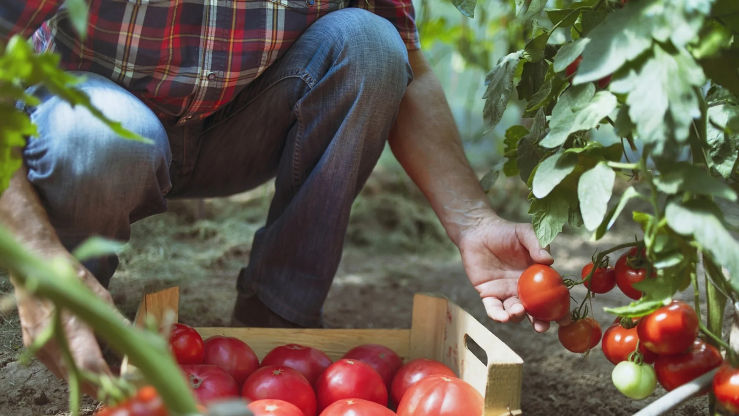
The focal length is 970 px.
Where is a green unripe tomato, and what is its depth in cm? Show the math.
Location: (634, 379)
Endpoints: (612, 372), (656, 386)
Size in pixels = sqrt((656 - 612)**2 + (386 - 372)**2) = 46 px
Physical size ~ 4.6 cm
Distance from the camera = focal length * physical size / size in pixels = 970 * 4.6 / 46 = 97.0 cm
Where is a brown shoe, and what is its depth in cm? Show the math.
Location: (258, 314)
Endpoints: (233, 308), (322, 327)
Size in pixels = sqrt((322 - 233)**2 + (327 - 308)**2) = 91 px
Physical size ~ 12.8 cm
Distance from the camera = focal length * physical size / size in pixels = 970 * 12.8 / 91 = 136.4 cm
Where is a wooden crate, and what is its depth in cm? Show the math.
Location: (411, 343)
Endpoints: (139, 308), (520, 361)
Size in pixels = sqrt((520 - 139)**2 + (361 - 308)**2) = 385 px
Physical size ~ 48.0 cm
Distance from the camera = focal length * physical size / size in pixels = 970 * 48.0 / 385 = 120.9 cm
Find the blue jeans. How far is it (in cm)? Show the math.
Location: (239, 153)
Endpoints: (41, 198), (393, 121)
Size in pixels = sqrt((393 - 41)**2 + (198 - 121)**2) = 360 px
Physical size ~ 47.0 cm
Distance from the camera = focal length * physical size / size in pixels = 970 * 47.0 / 360 = 126.6 cm
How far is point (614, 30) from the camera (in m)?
0.88
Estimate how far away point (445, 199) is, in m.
1.27
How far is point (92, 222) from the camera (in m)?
1.09
